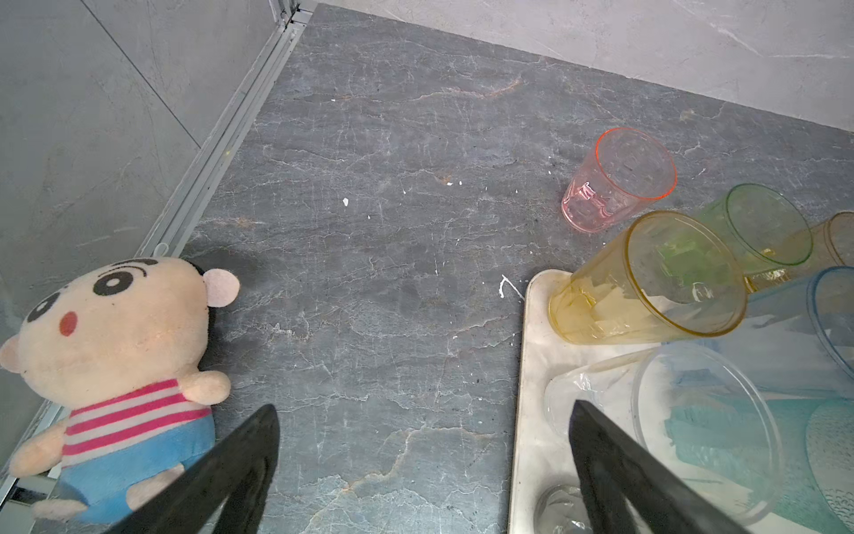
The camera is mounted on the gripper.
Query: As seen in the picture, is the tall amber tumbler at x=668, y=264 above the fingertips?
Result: Yes.
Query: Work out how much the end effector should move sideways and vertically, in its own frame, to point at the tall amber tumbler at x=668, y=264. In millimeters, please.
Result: 195 mm right; 25 mm down.
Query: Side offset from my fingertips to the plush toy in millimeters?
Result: 214 mm left.
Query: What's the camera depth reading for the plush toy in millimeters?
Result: ~200 mm.
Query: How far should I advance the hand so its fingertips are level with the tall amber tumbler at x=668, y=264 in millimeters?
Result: ~148 mm.
